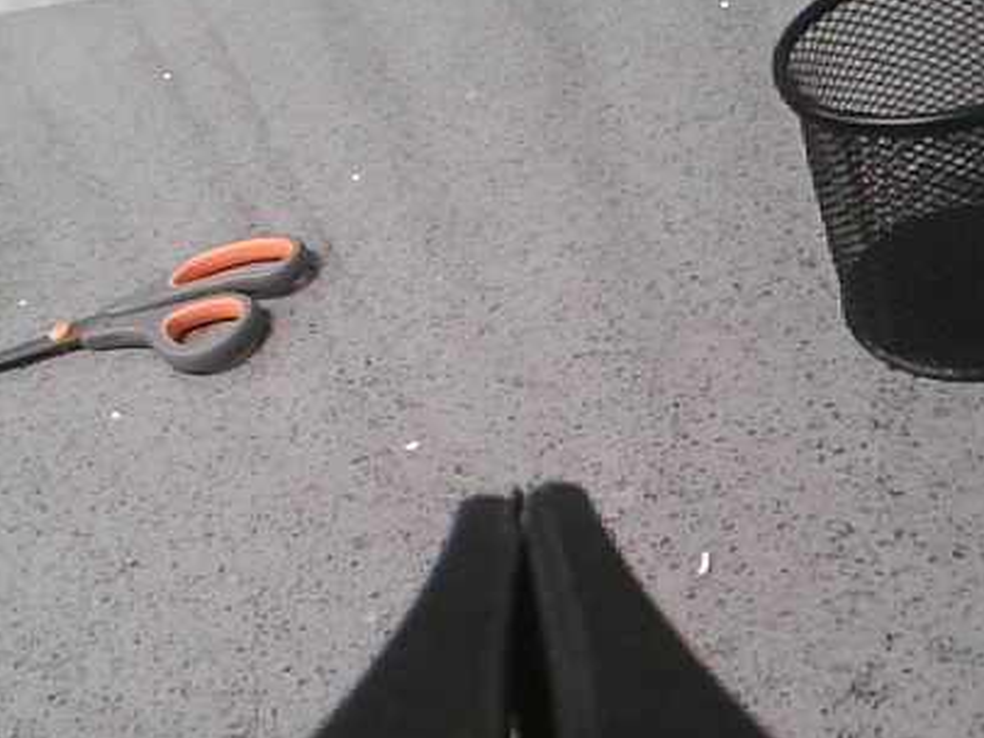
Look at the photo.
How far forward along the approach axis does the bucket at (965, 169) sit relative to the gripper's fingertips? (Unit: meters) 0.190 meters
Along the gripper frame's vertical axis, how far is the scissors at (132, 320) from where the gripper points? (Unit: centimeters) down 14.1 centimeters
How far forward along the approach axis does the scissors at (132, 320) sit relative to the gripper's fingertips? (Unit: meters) 0.385 meters
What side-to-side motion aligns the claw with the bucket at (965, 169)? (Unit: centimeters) right 11.1 centimeters
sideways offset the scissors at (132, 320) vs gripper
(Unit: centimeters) left 17.1 centimeters
